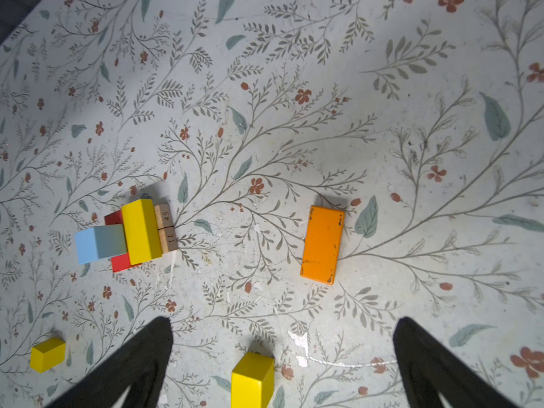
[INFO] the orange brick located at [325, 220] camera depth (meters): 0.189
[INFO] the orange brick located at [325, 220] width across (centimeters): 2.8
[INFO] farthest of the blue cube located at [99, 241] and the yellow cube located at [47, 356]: yellow cube
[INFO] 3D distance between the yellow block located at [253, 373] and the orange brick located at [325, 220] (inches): 5.5
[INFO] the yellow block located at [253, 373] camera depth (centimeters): 19.8
